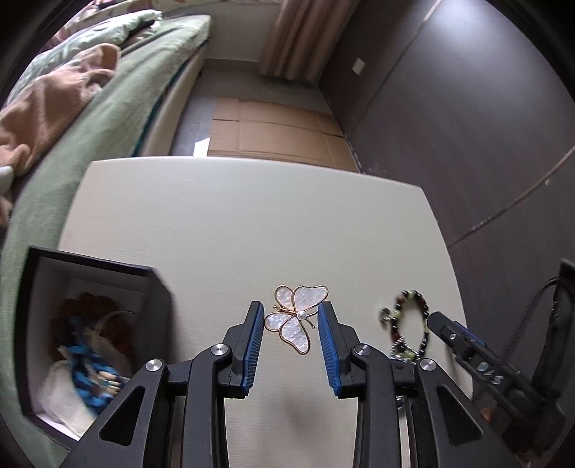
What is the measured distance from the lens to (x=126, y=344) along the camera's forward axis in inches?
3.89

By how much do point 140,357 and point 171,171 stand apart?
16.5cm

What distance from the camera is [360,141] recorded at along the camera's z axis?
3.011ft

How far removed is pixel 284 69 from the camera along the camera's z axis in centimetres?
105.7

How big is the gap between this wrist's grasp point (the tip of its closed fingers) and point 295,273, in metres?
0.046

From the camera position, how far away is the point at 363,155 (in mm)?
913

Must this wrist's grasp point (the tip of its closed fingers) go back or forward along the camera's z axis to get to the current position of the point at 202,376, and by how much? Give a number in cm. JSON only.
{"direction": "back", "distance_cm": 7.0}

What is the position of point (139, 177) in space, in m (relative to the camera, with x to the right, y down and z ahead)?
(-0.140, -0.068, 0.164)

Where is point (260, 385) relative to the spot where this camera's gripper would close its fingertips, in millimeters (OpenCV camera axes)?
(-20, 57, 0)

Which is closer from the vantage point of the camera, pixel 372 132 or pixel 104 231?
pixel 104 231

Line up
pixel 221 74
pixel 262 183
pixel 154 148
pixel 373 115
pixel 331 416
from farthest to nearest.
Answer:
pixel 221 74, pixel 373 115, pixel 154 148, pixel 262 183, pixel 331 416

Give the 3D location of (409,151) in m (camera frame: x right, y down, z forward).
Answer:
(0.432, -0.355, 0.651)

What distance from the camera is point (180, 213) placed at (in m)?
0.164

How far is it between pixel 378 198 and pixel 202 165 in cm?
19.4

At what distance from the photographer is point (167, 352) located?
0.382 feet

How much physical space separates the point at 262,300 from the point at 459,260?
1.997 feet

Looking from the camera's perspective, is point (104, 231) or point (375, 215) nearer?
point (104, 231)

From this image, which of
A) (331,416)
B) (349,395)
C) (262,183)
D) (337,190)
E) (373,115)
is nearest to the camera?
(349,395)

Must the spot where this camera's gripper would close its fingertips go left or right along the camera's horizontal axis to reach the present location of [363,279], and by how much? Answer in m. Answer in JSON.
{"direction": "right", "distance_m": 0.066}

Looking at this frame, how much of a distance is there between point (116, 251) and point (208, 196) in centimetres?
9.1

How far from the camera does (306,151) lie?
89.5 cm

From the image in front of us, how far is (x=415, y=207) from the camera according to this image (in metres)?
0.254

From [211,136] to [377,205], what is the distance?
0.817m

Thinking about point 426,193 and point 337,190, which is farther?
point 426,193

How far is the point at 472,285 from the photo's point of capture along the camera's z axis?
448mm

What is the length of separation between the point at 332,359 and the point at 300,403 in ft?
0.283

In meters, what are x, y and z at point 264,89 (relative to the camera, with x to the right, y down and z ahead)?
(-0.148, -0.959, 1.062)
